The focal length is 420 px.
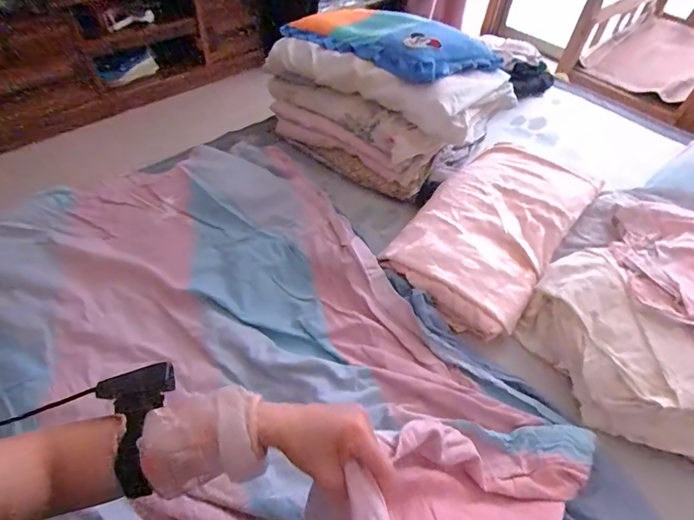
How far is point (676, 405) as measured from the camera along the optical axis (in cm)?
60.4

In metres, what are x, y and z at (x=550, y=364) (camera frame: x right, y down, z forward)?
(0.371, 0.189, 0.771)

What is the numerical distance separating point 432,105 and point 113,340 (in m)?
0.750

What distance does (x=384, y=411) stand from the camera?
0.693 metres

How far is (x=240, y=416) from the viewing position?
1.344 feet

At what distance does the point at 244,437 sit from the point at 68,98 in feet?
6.311

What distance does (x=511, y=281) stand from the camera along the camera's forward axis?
32.25 inches

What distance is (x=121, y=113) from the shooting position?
6.221ft

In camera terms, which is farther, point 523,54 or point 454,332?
point 523,54

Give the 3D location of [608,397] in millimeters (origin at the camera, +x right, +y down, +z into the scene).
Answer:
(402, 211, 652)

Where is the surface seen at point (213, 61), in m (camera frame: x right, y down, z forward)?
(-0.675, -1.004, 2.148)

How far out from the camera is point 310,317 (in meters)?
0.777

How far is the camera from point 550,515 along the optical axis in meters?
0.549

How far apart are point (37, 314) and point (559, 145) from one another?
1.314 metres

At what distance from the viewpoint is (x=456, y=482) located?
0.575 meters

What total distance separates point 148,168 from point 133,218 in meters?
0.174

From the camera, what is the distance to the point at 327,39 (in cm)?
100.0

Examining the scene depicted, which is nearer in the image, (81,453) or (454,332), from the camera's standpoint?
(81,453)

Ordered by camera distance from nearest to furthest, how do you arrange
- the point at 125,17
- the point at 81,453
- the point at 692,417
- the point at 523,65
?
the point at 81,453 → the point at 692,417 → the point at 523,65 → the point at 125,17

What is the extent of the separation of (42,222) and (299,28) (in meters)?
0.754

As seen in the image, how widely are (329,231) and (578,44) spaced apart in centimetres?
142.9

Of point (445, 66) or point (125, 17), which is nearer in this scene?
point (445, 66)

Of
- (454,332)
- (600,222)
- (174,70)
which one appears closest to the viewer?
(454,332)
